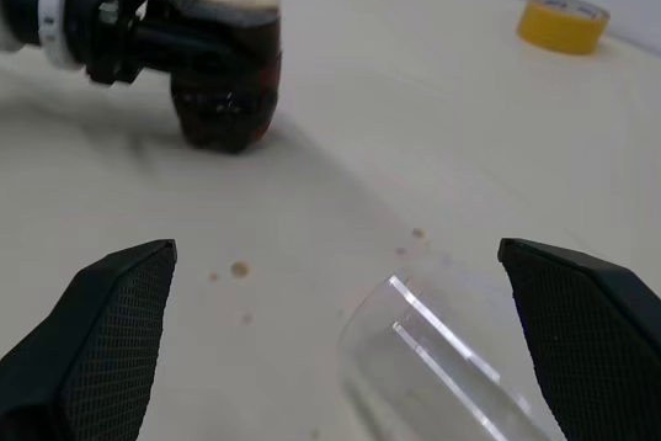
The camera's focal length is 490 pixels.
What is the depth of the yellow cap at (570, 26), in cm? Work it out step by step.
Actual size ≈ 8.4 cm
Endpoints: (523, 13), (601, 35)
Size in the image = sqrt((601 - 523)^2 + (35 - 13)^2) = 81 px
Distance = focal length * actual size / size in the image = 490 * 8.4 / 81 = 50.8 cm
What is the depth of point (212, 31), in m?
0.266
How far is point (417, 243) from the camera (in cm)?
26.4
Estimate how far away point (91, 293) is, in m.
0.072
